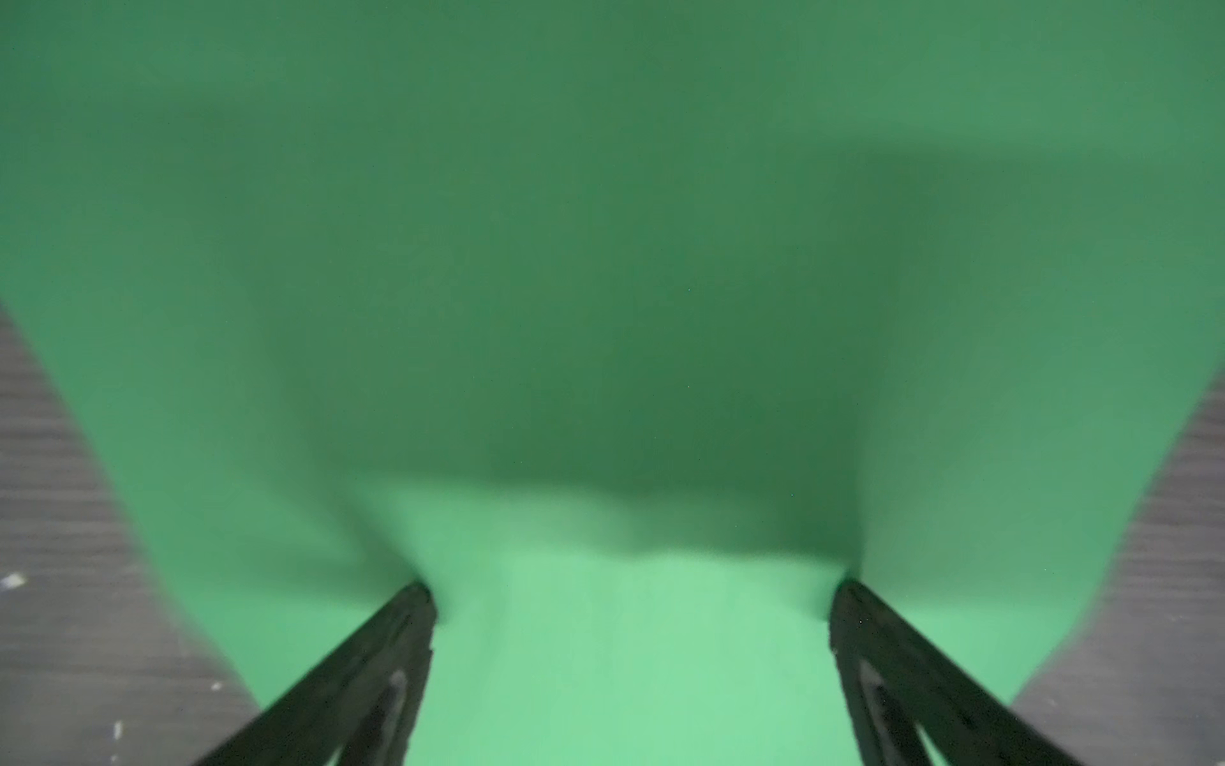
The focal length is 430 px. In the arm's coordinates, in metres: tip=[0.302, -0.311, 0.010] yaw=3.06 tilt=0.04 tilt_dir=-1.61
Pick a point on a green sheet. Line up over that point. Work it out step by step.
Green sheet: at (601, 362)
Where the gripper would land: (622, 614)
Gap right in the image ~ -0.004 m
Gap up in the image ~ 0.056 m
Image right, in the arm's axes = (cos(yaw), sin(yaw)) = (cos(3.06), sin(3.06)) = (-0.997, 0.082)
Image up, in the arm's axes = (-sin(yaw), cos(yaw)) = (-0.082, -0.997)
Move = gap right * image right + gap up * image up = -0.004 * (-0.997, 0.082) + 0.056 * (-0.082, -0.997) = (-0.001, -0.056) m
Goal = tip + move = (0.302, -0.311) + (-0.001, -0.056) = (0.301, -0.367) m
Distance to move = sqrt((-0.001)**2 + (-0.056)**2) = 0.056 m
Lined up before the move (within 0.02 m)? 0.056 >= 0.02, so no
